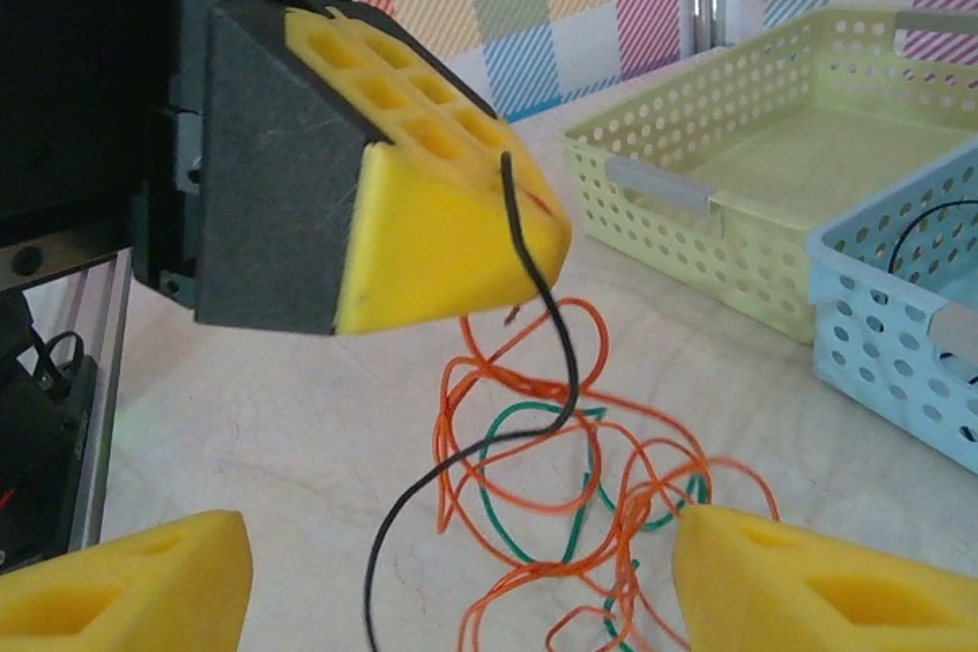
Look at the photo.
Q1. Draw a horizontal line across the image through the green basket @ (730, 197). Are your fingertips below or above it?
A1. Below.

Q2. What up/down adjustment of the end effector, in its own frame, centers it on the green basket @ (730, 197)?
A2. Down by 2.4 cm.

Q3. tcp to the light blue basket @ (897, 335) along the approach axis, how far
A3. Approx. 16.1 cm.

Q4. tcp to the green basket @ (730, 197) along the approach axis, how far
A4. Approx. 24.9 cm.

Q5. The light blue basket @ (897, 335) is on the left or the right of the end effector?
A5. Right.

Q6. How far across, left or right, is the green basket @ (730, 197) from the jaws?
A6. Right by 14.1 cm.

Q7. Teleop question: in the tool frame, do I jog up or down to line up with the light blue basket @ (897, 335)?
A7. Down.

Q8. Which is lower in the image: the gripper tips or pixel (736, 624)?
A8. Pixel (736, 624).

